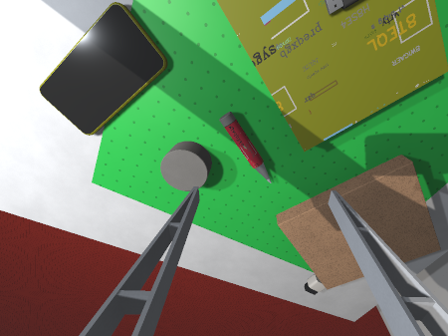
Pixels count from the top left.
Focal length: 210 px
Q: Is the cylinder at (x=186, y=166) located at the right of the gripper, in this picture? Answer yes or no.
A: no
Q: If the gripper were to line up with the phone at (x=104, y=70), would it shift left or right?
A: Confirmed: left.
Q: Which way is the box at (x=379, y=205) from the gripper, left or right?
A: Right!
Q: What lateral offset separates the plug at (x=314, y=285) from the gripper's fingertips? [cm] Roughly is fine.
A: For the plug at (x=314, y=285): 11 cm right.
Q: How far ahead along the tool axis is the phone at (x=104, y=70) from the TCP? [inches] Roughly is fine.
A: 6 in or so.
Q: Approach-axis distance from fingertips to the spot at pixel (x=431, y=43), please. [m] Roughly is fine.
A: It's 0.13 m.
